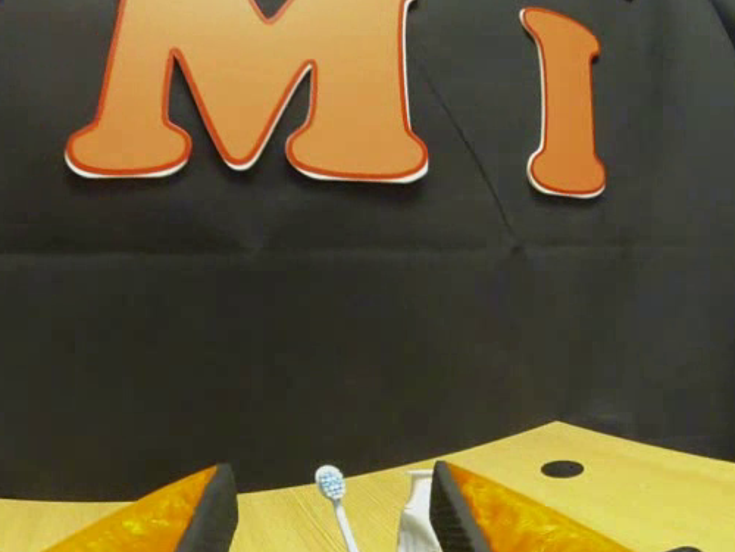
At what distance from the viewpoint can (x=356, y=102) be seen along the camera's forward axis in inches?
19.10

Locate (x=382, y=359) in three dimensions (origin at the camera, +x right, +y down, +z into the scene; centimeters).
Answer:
(1.8, 10.5, 51.3)

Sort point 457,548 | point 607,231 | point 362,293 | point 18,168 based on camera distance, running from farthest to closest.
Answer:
1. point 607,231
2. point 362,293
3. point 18,168
4. point 457,548

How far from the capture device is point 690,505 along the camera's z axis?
34.3 centimetres

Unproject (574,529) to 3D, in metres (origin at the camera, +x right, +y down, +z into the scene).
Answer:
(0.053, 0.071, 0.093)

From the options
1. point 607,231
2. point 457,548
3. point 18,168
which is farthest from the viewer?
point 607,231

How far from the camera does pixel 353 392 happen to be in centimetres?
50.0

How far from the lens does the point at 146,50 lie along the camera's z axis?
1.288 feet

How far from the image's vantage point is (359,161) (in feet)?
1.60

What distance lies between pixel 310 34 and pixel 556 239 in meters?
0.44

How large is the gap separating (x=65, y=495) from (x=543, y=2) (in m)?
1.00

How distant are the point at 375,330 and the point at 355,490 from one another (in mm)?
210

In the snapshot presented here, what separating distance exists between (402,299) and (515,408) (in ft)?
0.85

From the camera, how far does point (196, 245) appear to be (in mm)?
428

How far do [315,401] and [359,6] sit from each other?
1.709 ft

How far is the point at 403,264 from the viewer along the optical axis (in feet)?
1.70

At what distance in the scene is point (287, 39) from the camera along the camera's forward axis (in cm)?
44.9

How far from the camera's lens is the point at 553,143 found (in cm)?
59.7

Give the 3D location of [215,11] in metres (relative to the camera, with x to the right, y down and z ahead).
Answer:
(-0.160, -0.327, 0.415)

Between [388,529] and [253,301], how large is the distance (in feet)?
0.95

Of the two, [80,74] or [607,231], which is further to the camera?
[607,231]

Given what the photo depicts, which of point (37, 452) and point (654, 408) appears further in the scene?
point (654, 408)

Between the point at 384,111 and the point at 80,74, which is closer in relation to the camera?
the point at 80,74
